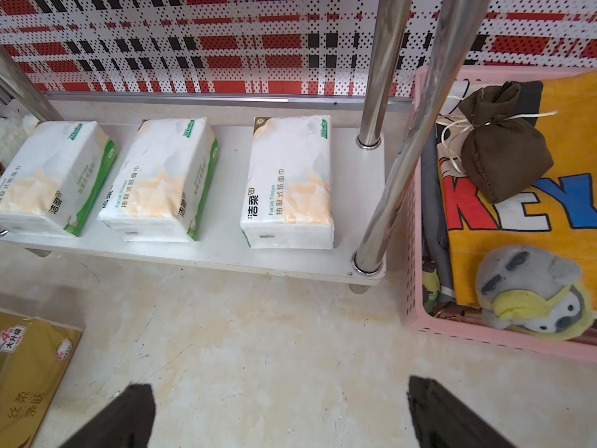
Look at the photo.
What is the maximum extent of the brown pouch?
close to 0.107 metres
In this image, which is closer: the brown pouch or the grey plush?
The grey plush.
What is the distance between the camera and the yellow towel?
0.257 metres, roughly.
